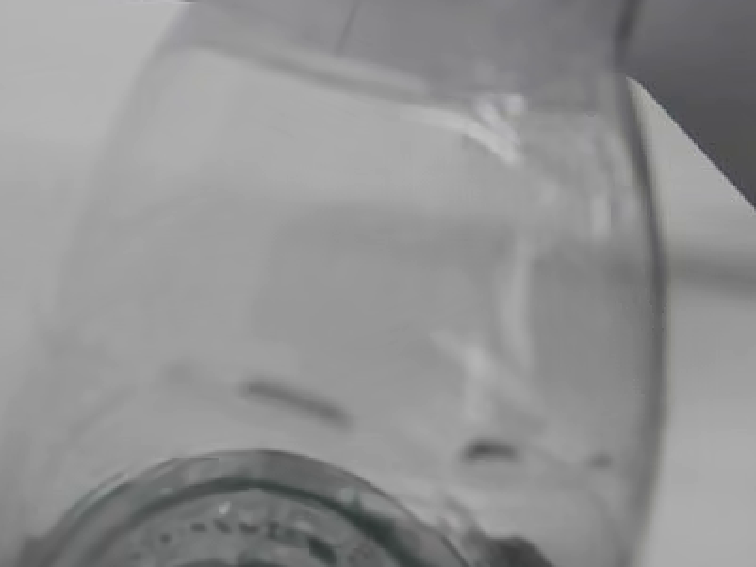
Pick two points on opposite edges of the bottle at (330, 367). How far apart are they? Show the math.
Real size ≈ 20.0 cm
Endpoints: (39, 347), (661, 390)
Size in pixels = √((661 - 39)² + (390 - 347)²) = 623 px
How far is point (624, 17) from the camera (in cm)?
61.5
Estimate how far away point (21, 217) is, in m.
0.338
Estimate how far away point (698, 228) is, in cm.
40.8
